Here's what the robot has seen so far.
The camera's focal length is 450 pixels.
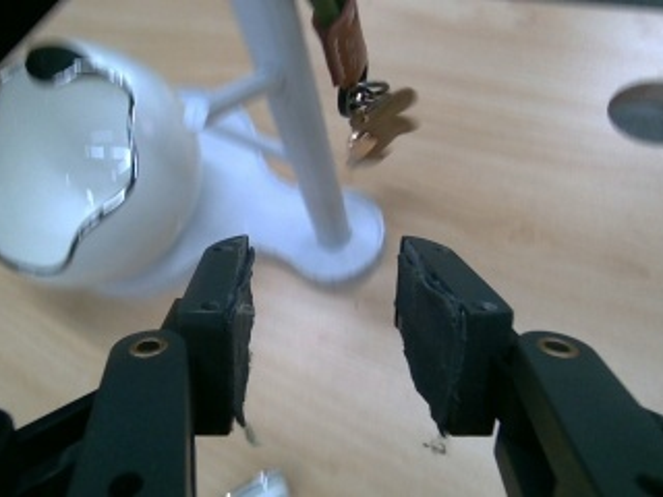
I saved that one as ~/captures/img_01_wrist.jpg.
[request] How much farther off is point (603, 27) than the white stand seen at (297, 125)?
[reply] by 0.143 m
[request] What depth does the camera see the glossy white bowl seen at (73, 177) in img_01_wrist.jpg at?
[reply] It's about 0.282 m away.
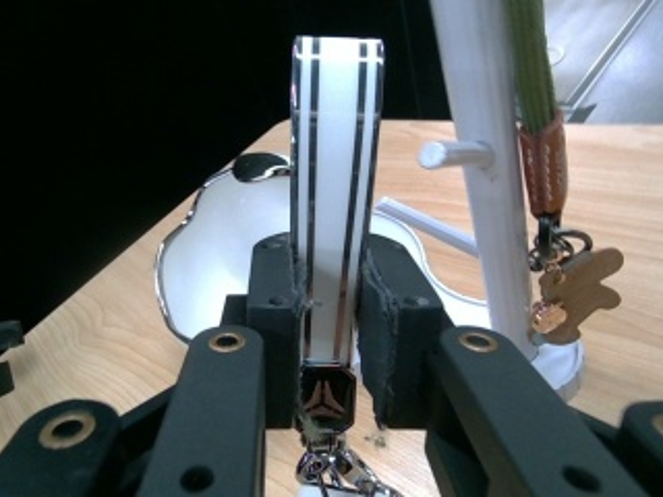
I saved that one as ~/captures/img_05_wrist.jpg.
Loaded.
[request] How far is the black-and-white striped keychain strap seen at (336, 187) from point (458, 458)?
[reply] Close to 0.051 m.
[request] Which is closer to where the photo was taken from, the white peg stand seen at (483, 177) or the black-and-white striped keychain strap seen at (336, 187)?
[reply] The black-and-white striped keychain strap is closest.
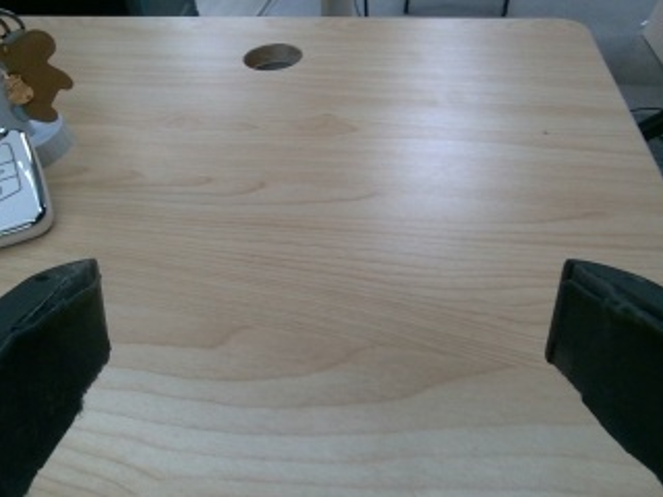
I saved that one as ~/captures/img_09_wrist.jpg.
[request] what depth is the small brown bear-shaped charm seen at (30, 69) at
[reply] I'd say 0.255 m.
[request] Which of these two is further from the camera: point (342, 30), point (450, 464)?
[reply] Point (342, 30), it's more distant.
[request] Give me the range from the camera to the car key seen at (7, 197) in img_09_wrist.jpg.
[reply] It's roughly 0.224 m from the lens.
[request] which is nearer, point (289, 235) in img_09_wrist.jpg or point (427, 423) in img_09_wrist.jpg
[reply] Point (427, 423) in img_09_wrist.jpg is nearer the lens.
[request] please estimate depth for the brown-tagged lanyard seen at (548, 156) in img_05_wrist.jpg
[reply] It's 0.156 m away.
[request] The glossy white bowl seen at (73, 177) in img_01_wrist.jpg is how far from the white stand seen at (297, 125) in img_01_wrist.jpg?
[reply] They're about 0.192 m apart.
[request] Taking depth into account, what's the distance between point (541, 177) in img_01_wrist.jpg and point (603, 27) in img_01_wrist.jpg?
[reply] I'd say 0.128 m.
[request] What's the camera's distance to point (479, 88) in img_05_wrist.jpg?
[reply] 0.144 m, roughly.
